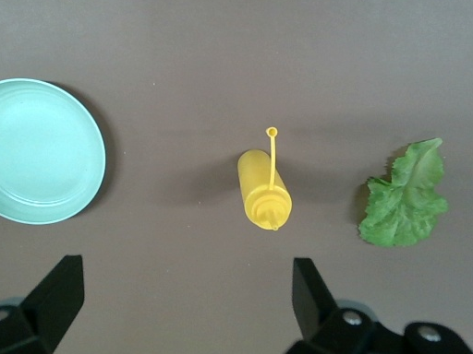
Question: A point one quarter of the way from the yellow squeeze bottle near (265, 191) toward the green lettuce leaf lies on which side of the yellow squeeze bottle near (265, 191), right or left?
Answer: right

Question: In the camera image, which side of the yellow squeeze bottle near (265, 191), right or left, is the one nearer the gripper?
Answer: left

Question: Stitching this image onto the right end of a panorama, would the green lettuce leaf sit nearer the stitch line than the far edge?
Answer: no

